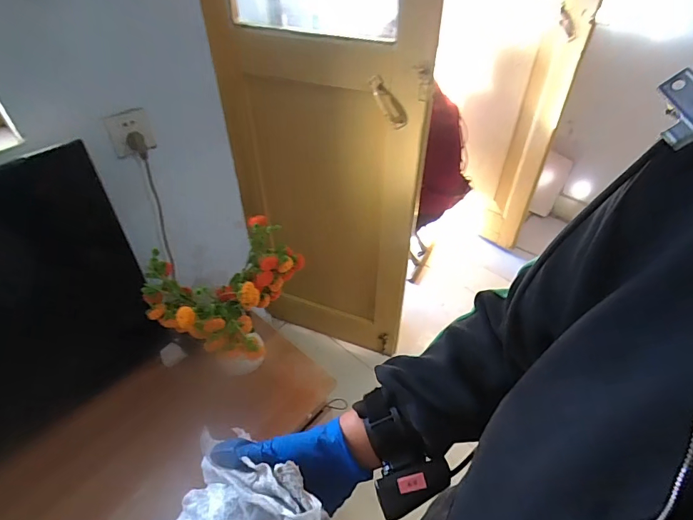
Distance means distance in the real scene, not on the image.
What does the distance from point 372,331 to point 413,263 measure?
625 mm

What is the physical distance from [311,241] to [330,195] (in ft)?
0.85

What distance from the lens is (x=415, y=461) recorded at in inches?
15.19

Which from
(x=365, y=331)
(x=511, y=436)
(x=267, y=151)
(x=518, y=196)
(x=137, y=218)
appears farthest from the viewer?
(x=518, y=196)

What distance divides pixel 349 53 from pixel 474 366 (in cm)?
73.5

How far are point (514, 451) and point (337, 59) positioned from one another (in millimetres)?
856

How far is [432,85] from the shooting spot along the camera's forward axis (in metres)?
0.89

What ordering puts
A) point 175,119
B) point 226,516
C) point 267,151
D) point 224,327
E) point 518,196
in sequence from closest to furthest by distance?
point 226,516 < point 224,327 < point 175,119 < point 267,151 < point 518,196

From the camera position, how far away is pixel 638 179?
0.727 feet

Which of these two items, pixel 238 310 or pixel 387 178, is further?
pixel 387 178

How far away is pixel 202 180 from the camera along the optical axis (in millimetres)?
1240

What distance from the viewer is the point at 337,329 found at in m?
1.65

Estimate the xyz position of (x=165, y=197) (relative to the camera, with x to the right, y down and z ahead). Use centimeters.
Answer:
(-54.2, -18.7, 123.2)

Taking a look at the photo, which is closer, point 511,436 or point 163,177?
point 511,436

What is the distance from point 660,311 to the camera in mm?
191

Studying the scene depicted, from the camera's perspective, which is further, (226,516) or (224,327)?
(224,327)

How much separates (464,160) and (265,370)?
1.24 m

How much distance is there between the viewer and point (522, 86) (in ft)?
5.75

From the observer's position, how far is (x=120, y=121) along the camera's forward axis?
34.68 inches

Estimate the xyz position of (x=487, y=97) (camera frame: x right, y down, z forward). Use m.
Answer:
(0.594, -0.682, 1.729)

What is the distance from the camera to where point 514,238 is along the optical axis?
85.49 inches

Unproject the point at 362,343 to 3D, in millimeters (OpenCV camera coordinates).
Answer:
(62, 331, 1638)

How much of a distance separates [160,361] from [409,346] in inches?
44.99
